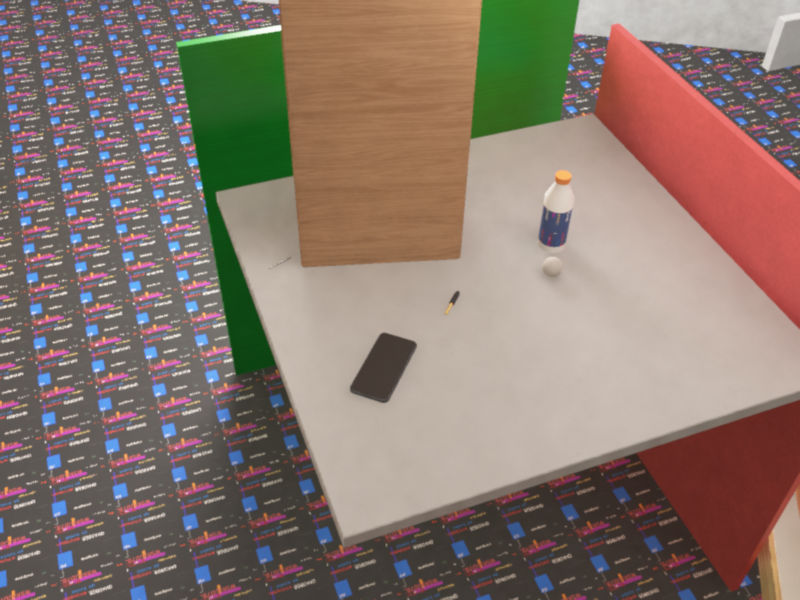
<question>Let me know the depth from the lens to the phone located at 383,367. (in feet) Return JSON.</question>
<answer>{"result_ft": 5.1}</answer>
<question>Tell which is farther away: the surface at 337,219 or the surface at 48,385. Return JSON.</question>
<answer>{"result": "surface at 48,385"}</answer>
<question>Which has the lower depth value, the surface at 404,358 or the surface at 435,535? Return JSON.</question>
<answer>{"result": "surface at 404,358"}</answer>
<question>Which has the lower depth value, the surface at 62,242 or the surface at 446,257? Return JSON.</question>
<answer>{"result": "surface at 446,257"}</answer>
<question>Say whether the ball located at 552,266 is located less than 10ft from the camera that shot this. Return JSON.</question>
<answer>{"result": true}</answer>
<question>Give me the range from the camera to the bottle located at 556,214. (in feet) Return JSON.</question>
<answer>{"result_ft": 5.6}</answer>
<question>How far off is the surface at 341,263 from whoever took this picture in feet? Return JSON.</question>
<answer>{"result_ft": 5.7}</answer>
